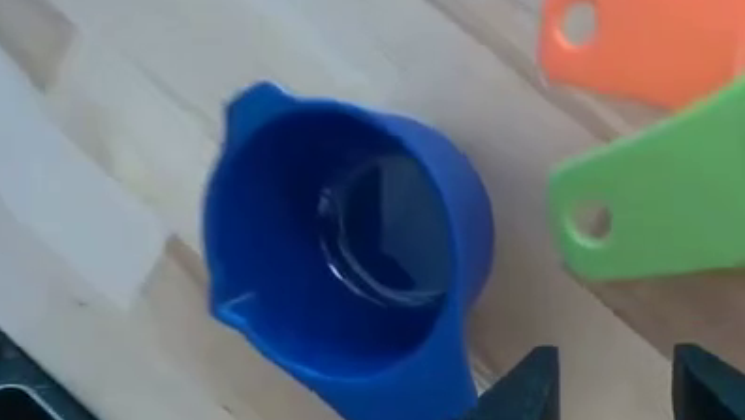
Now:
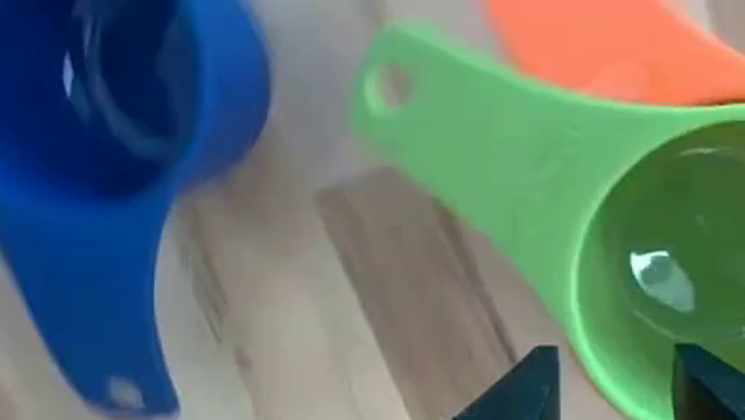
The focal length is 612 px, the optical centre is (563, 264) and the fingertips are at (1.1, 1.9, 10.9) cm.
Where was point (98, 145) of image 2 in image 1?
[381, 314]
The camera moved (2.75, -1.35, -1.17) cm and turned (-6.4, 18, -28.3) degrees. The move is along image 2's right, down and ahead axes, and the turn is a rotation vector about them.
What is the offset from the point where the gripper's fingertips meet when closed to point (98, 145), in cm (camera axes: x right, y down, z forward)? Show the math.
Match in image 1: (381, 314)
Lens distortion: too large to triangulate
Estimated depth ≈ 17.6 cm
Right of the camera ≈ -13.6 cm
Down from the camera ≈ -3.5 cm
From the fingertips = (right, down, depth) − fingertips = (-13.6, -3.5, 17.6) − (1.1, 1.9, 10.9) = (-14.7, -5.4, 6.7) cm
Would closing now pinch that exact spot? no
